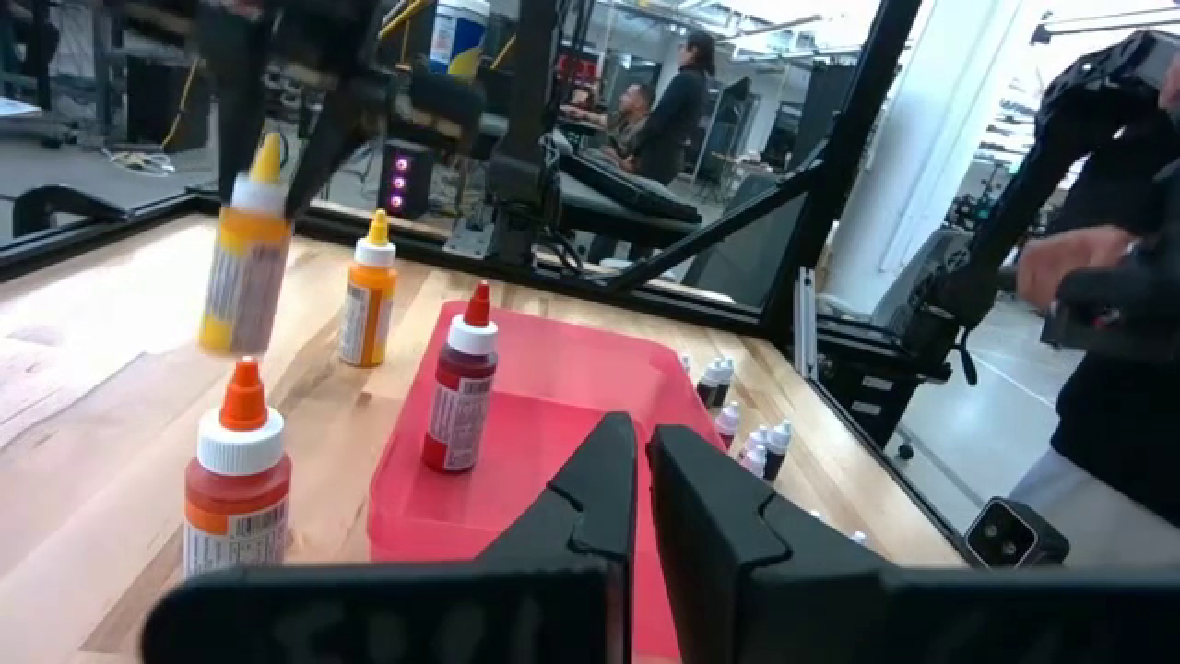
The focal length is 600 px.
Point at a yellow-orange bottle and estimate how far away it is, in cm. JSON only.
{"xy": [371, 270], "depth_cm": 46.0}
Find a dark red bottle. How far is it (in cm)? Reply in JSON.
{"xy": [465, 371], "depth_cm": 35.9}
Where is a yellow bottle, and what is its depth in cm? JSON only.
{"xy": [251, 248], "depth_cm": 31.1}
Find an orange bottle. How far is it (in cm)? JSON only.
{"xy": [240, 469], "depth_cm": 22.8}
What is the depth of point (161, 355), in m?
0.434
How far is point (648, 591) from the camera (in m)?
0.313
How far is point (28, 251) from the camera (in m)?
0.499
